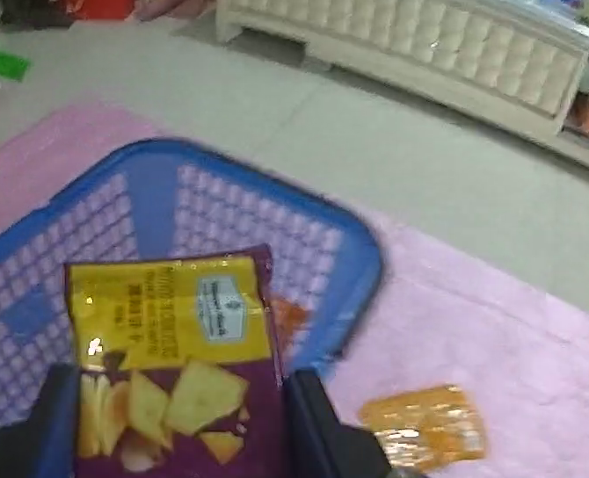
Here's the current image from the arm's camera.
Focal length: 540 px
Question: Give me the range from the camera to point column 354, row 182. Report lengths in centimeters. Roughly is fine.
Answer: Approximately 122 cm.

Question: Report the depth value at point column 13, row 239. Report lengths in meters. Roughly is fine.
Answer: Approximately 0.26 m.

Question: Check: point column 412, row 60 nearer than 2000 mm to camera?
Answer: Yep.

